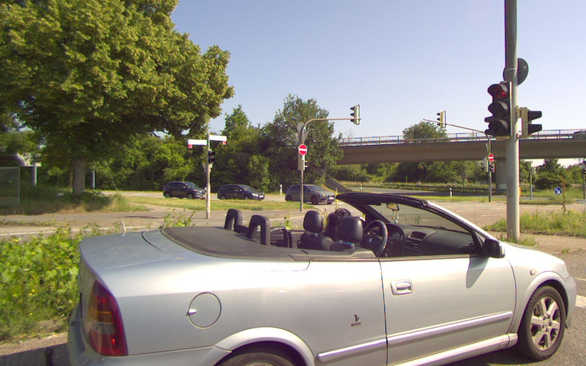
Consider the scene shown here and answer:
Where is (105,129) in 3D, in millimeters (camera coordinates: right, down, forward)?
(-9602, -2667, 21335)

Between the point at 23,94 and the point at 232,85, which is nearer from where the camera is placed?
the point at 23,94

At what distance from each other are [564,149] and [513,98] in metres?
53.3

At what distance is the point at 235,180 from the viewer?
165ft

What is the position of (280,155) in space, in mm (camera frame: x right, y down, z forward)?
(-1499, -3205, 48929)

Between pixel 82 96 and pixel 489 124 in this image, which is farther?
pixel 82 96

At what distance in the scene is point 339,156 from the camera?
194ft

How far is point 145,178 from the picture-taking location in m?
56.6

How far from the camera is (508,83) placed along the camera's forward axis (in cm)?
846

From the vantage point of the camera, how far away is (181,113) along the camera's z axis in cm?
1940

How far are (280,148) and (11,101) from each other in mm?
32657

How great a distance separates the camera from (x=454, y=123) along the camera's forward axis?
29.4 metres

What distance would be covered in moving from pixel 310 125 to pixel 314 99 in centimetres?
426

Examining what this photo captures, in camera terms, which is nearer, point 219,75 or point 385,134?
point 219,75

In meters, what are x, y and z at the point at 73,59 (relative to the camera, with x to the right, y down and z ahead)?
(-8.95, -4.86, 16.89)

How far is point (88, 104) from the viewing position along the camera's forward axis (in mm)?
17749

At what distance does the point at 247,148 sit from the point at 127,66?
33187 mm

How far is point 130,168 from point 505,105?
5792 cm

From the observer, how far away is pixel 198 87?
19.8m

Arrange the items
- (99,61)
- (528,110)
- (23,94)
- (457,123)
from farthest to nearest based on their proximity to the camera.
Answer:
1. (457,123)
2. (23,94)
3. (99,61)
4. (528,110)

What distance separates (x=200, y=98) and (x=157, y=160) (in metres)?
39.0

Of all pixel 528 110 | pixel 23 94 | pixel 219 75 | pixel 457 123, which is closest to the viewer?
pixel 528 110

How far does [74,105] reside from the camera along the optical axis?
17.2 m
